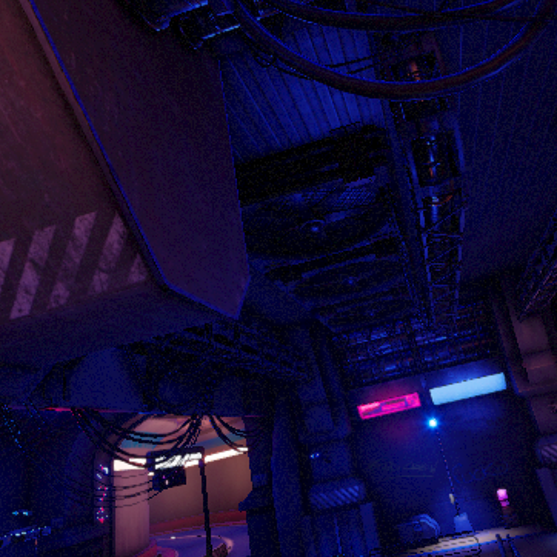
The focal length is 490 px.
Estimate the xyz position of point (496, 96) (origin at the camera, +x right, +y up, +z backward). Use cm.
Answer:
(539, 452, -1128)

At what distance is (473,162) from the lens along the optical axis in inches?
562

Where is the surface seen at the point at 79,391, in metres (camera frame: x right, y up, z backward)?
(-5.97, -3.30, -16.13)

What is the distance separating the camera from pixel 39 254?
15.5 feet

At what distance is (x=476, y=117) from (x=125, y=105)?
10208 millimetres

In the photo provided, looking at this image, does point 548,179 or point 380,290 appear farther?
point 380,290

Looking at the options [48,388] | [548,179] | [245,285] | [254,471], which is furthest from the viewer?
[254,471]

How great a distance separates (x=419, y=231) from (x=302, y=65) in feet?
28.4

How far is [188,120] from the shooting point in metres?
6.27

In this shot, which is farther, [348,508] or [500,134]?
[348,508]

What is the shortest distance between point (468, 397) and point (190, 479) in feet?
183

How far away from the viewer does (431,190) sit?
9.82 metres

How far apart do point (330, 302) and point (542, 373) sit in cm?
1368

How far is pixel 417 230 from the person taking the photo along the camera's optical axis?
1413 cm

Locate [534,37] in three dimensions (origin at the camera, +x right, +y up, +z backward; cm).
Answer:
(260, 244, -453)

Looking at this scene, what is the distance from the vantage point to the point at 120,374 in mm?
18330

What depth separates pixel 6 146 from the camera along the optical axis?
4.27 metres

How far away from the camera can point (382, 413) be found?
31974 millimetres

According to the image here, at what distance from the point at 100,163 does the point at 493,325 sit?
2924 centimetres

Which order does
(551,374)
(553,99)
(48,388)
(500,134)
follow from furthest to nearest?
1. (551,374)
2. (48,388)
3. (500,134)
4. (553,99)

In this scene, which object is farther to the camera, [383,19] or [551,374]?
[551,374]

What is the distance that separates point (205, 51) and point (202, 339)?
9922 mm

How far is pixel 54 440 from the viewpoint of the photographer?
3791cm
